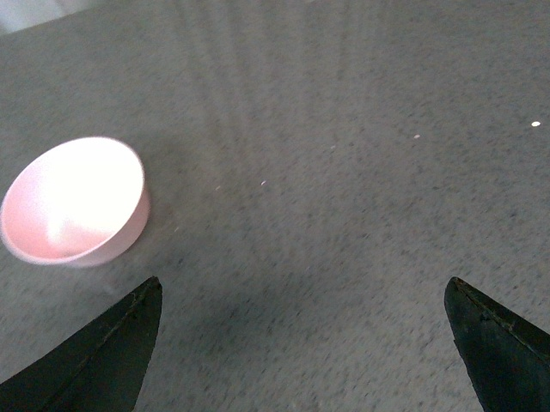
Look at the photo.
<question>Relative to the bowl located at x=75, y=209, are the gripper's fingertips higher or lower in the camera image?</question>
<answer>Lower</answer>
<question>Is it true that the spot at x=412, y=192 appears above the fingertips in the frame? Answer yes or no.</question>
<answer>Yes</answer>
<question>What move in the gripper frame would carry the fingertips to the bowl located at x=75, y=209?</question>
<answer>Left by 190 mm, down by 84 mm, forward by 190 mm</answer>
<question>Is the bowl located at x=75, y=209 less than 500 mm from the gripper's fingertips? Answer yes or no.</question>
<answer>Yes</answer>
